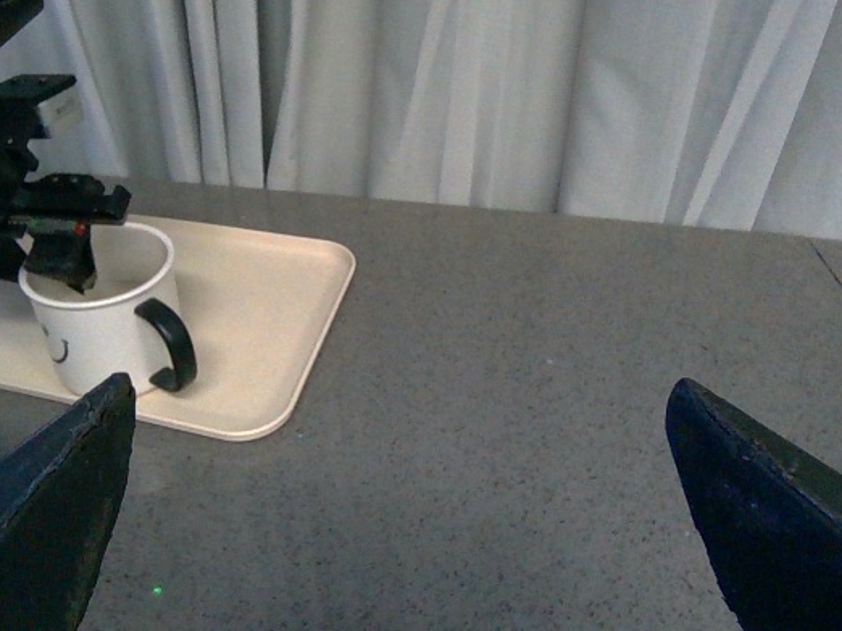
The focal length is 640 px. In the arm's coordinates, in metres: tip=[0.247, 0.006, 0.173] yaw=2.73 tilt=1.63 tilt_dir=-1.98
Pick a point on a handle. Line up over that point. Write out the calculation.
Handle: pixel (171, 380)
Going straight down, the gripper lands: below the image
Gap right in the image ≈ -0.129 m
Gap up in the image ≈ 0.256 m
Image right, in the arm's axes = (cos(yaw), sin(yaw)) = (cos(2.73), sin(2.73)) = (-0.916, 0.400)
Image up, in the arm's axes = (-sin(yaw), cos(yaw)) = (-0.400, -0.916)
Move = gap right × image right + gap up × image up = -0.129 × (-0.916, 0.400) + 0.256 × (-0.400, -0.916) = (0.016, -0.286) m
Target = tip + move = (0.247, 0.006) + (0.016, -0.286) = (0.263, -0.280) m
Distance to move = √(0.016² + (-0.286)²) = 0.286 m
Lined up before the move (within 0.02 m)? 0.286 ≥ 0.02, so no
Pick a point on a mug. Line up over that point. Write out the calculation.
Mug: pixel (125, 325)
Going straight down, the gripper lands: below the image
Gap right in the image ≈ -0.153 m
Gap up in the image ≈ 0.257 m
Image right, in the arm's axes = (cos(yaw), sin(yaw)) = (cos(2.73), sin(2.73)) = (-0.916, 0.400)
Image up, in the arm's axes = (-sin(yaw), cos(yaw)) = (-0.400, -0.916)
Move = gap right × image right + gap up × image up = -0.153 × (-0.916, 0.400) + 0.257 × (-0.400, -0.916) = (0.037, -0.297) m
Target = tip + move = (0.247, 0.006) + (0.037, -0.297) = (0.284, -0.291) m
Distance to move = √(0.037² + (-0.297)²) = 0.299 m
Lined up before the move (within 0.02 m)? 0.299 ≥ 0.02, so no
